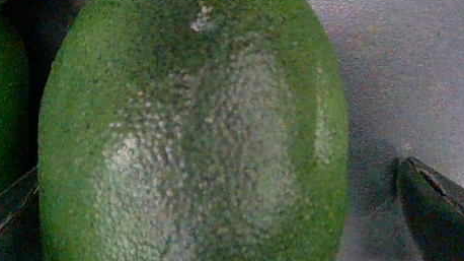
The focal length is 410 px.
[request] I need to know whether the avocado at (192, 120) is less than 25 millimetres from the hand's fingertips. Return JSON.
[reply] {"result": false}
